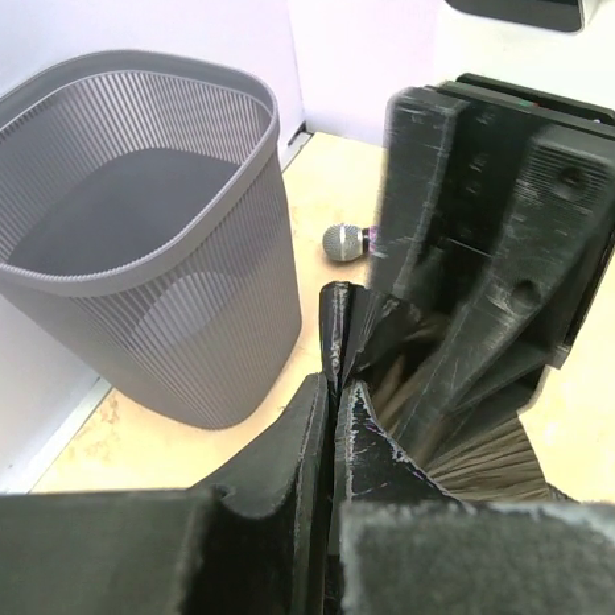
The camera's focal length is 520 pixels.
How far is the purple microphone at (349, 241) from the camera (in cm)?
68.3
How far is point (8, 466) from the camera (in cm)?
53.8
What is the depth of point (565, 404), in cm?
56.5
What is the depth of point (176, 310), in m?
0.379
